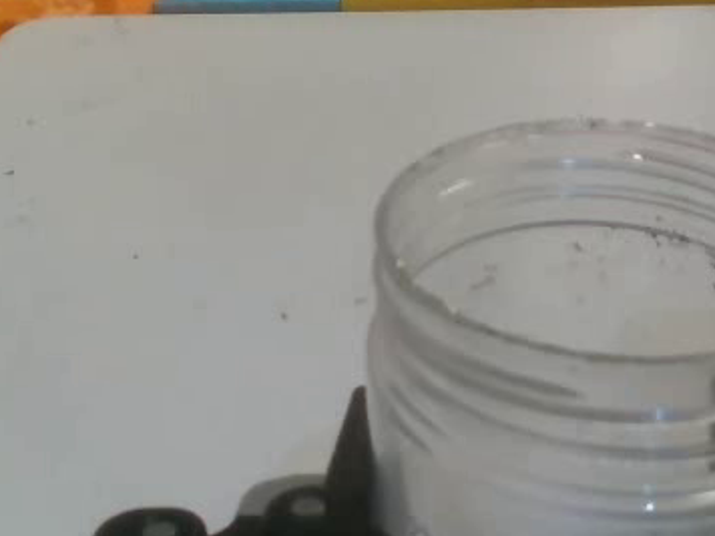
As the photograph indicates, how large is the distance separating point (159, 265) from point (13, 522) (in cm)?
13.5

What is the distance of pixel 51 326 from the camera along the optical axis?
0.446 meters

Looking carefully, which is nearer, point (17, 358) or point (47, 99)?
point (17, 358)

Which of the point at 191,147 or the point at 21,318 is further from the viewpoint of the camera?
the point at 191,147

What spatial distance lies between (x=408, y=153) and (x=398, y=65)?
0.089 meters

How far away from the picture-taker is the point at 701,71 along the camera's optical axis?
59.1 centimetres

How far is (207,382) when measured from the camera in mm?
417

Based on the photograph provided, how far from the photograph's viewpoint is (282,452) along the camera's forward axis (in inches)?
15.23

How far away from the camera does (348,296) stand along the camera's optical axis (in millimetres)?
454

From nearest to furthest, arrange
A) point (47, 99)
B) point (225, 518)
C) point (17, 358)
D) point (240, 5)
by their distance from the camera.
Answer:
point (225, 518) → point (17, 358) → point (47, 99) → point (240, 5)

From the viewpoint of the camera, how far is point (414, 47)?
62.8 cm

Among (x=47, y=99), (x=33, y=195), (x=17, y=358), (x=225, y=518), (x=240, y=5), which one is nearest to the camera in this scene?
(x=225, y=518)

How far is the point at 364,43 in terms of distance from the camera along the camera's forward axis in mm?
634

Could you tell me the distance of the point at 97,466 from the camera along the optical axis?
38.6 centimetres

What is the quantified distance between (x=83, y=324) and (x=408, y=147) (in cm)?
17.4

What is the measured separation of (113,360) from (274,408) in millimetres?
64

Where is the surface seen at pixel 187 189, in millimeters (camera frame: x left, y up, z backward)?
(73, 34, -521)

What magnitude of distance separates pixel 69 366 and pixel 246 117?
0.186 meters

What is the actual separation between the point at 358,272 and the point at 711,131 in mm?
186

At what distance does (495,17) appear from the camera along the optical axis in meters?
0.654

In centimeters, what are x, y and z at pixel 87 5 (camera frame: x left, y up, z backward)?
(18.6, 18.2, -83.3)

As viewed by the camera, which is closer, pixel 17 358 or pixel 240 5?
pixel 17 358

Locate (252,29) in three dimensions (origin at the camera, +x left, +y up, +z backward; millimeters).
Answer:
(57, 130, -654)
